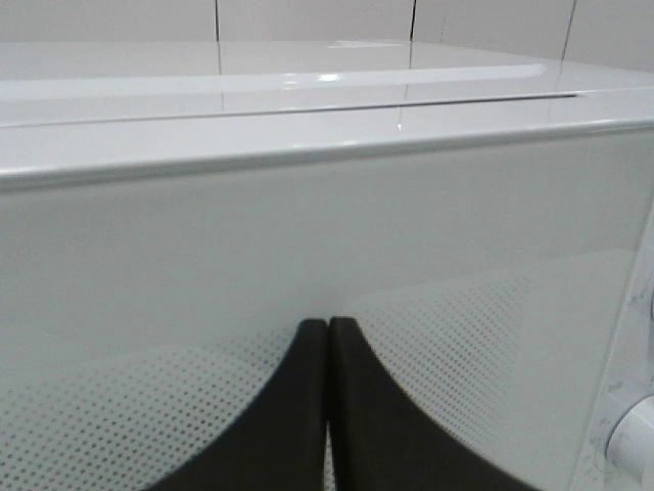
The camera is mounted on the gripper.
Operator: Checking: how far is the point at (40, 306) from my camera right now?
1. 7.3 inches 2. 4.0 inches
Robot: 2. 4.0 inches
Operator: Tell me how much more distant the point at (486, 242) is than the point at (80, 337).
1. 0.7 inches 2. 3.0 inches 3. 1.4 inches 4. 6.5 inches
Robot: 3. 1.4 inches
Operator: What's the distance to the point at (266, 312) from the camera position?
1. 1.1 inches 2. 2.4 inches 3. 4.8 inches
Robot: 3. 4.8 inches
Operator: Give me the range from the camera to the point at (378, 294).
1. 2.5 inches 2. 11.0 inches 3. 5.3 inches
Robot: 3. 5.3 inches
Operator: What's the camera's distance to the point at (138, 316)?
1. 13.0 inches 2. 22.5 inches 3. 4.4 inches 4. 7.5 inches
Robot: 3. 4.4 inches
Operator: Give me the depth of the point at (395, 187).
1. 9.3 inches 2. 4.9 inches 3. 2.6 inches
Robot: 2. 4.9 inches
